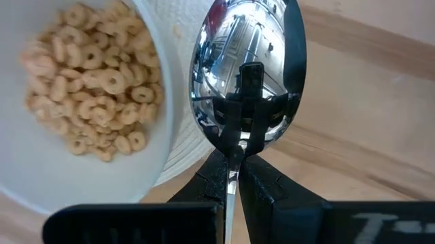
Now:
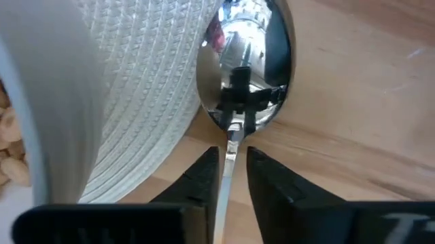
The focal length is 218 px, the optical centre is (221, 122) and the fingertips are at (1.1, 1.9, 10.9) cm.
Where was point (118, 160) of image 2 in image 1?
[180, 145]
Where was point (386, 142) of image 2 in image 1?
[380, 146]
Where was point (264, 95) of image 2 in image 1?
[279, 103]
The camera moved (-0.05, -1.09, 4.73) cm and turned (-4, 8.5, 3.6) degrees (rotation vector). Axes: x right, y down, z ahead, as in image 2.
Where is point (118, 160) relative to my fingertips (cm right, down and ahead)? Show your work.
Match in image 1: (180, 145)
Lens distortion: small
With the camera's turn undone = (180, 145) rotated by (4, -8.5, -3.6) degrees = (147, 134)
Disparity in x = 147 - 118 = 29 px
Pixels from centre = 147 - 221 = -74 px
Depth = (focal length × move right - pixels from centre × move ahead) / disparity = (218 × (-0.05) - (-74) × 4.73) / 29 = (-10.9 - (-350.02)) / 29 = 339.12 / 29 = 11.7 cm
Right of the camera = (x - centre x) × depth / focal length = (118 - 221) × 11.7 / 218 = -5.5 cm
Down from the camera = (y - centre y) × depth / focal length = (160 - 122) × 11.7 / 218 = 2.0 cm
Offset = (right, down, depth) - fingertips = (-5.5, 2.0, 11.7) - (1.1, 1.9, 10.9) = (-6.6, 0.1, 0.8) cm
Would the fingertips close on that exact spot? no
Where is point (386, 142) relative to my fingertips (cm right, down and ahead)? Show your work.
Match in image 1: (380, 146)
Lens distortion: small
With the camera's turn undone = (380, 146) rotated by (4, -8.5, -3.6) degrees = (335, 121)
Disparity in x = 335 - 386 = -51 px
Pixels from centre = 335 - 221 = 114 px
Depth = (focal length × move right - pixels from centre × move ahead) / disparity = (218 × (-0.05) - 114 × 4.73) / (-51) = (-10.9 - 539.22) / (-51) = -550.12 / (-51) = 10.8 cm
Right of the camera = (x - centre x) × depth / focal length = (386 - 221) × 10.8 / 218 = 8.2 cm
Down from the camera = (y - centre y) × depth / focal length = (142 - 122) × 10.8 / 218 = 1.0 cm
Offset = (right, down, depth) - fingertips = (8.2, 1.0, 10.8) - (1.1, 1.9, 10.9) = (7.1, -0.9, -0.1) cm
Would the fingertips close on that exact spot? no
